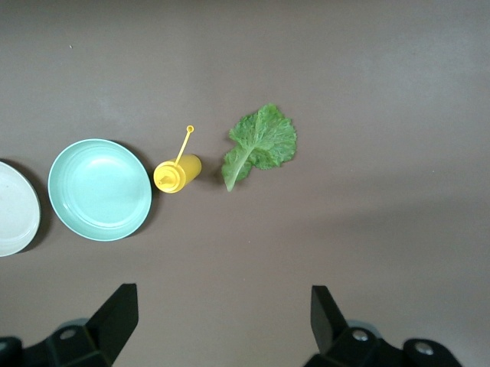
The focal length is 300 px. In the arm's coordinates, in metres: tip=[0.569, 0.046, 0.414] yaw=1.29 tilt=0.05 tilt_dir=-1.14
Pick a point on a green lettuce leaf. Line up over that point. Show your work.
Green lettuce leaf: at (264, 135)
Going straight down, the gripper lands at: (246, 184)
Offset right in the image ≈ 0.035 m
Offset up in the image ≈ 0.092 m
Image right, in the arm's axes = (cos(yaw), sin(yaw)) = (cos(1.29), sin(1.29)) = (0.277, 0.961)
Image up, in the arm's axes = (-sin(yaw), cos(yaw)) = (-0.961, 0.277)
Move = offset right * image right + offset up * image up = 0.035 * (0.277, 0.961) + 0.092 * (-0.961, 0.277) = (-0.079, 0.059) m
Goal = tip + move = (0.569, 0.046) + (-0.079, 0.059) = (0.490, 0.105) m
Length of the move = sqrt((-0.079)^2 + 0.059^2) = 0.099 m
Lined up before moving (within 0.02 m)? 0.099 >= 0.02, so no
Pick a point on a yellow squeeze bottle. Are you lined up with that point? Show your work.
Yellow squeeze bottle: at (176, 172)
Going straight down, the gripper lands at: (246, 184)
Offset right in the image ≈ -0.095 m
Offset up in the image ≈ 0.040 m
Image right, in the arm's axes = (cos(yaw), sin(yaw)) = (cos(1.29), sin(1.29)) = (0.277, 0.961)
Image up, in the arm's axes = (-sin(yaw), cos(yaw)) = (-0.961, 0.277)
Move = offset right * image right + offset up * image up = -0.095 * (0.277, 0.961) + 0.040 * (-0.961, 0.277) = (-0.065, -0.080) m
Goal = tip + move = (0.569, 0.046) + (-0.065, -0.080) = (0.504, -0.034) m
Length of the move = sqrt((-0.065)^2 + (-0.080)^2) = 0.103 m
Lined up (within 0.02 m)? 0.103 >= 0.02, so no
